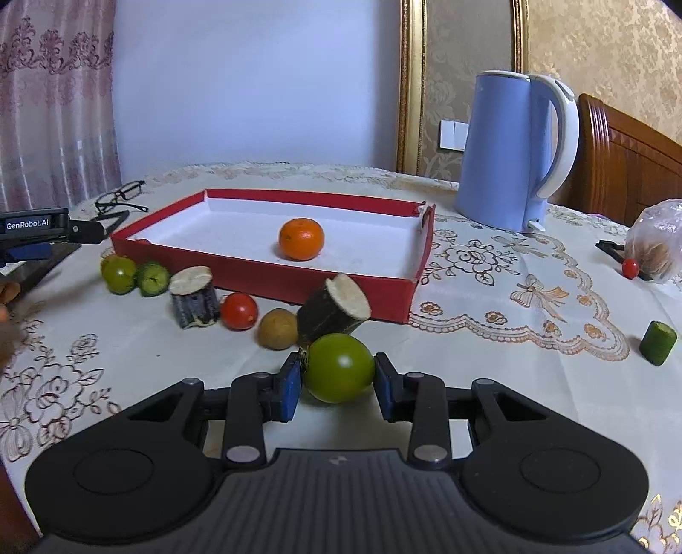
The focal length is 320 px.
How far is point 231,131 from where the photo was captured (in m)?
1.03

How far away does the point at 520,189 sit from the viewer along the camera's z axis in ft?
1.23

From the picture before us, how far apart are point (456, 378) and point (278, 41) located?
115.0 cm

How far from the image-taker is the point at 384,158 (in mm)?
1014

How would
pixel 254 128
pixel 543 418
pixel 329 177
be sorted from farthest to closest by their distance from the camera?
1. pixel 254 128
2. pixel 329 177
3. pixel 543 418

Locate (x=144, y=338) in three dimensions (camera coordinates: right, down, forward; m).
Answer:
(-0.141, 0.039, 0.200)

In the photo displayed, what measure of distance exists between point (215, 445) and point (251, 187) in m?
0.53

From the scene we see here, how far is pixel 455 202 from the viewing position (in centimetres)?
47.7

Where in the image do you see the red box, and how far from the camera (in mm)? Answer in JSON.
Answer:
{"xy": [299, 281], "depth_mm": 224}

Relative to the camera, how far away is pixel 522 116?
33.1 cm

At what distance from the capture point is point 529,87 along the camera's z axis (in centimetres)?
30.8

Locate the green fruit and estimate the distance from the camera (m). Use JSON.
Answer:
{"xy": [339, 369], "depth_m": 0.124}

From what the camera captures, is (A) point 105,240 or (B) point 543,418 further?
(A) point 105,240

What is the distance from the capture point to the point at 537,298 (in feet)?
0.82

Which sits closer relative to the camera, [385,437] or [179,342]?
[385,437]

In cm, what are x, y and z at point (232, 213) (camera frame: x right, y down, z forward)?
(-14.8, -10.0, 42.4)

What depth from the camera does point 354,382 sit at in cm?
12.4

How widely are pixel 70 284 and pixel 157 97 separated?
113.6 cm

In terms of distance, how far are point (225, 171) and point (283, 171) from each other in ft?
0.48
